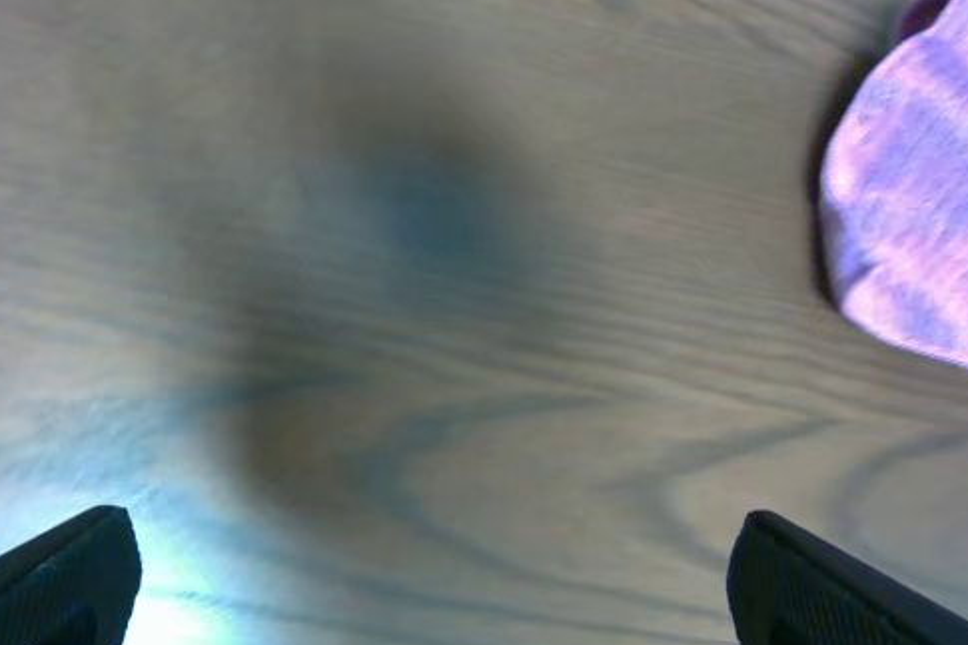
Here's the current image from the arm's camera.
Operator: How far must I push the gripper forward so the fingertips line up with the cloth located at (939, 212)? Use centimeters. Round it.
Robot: 22
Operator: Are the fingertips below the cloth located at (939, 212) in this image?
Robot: yes
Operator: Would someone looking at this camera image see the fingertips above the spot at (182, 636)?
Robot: yes
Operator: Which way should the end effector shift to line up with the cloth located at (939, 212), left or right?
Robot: right
